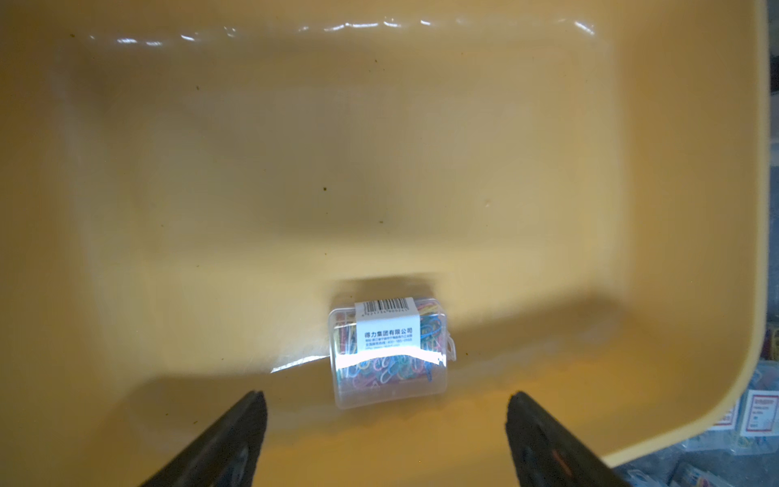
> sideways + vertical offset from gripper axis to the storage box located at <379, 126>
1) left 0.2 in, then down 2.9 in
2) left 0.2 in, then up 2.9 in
2
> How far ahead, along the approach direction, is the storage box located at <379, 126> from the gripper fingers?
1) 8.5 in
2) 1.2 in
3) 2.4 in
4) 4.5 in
4
